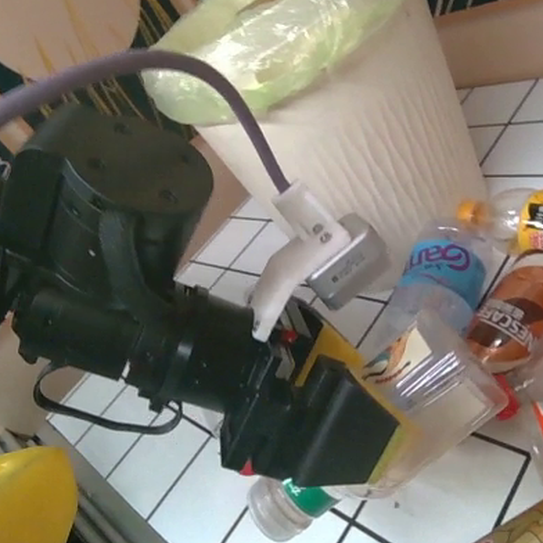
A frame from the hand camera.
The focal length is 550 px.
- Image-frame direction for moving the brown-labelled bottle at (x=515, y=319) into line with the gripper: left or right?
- left
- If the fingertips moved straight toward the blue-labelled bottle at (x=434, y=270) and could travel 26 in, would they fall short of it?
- nope
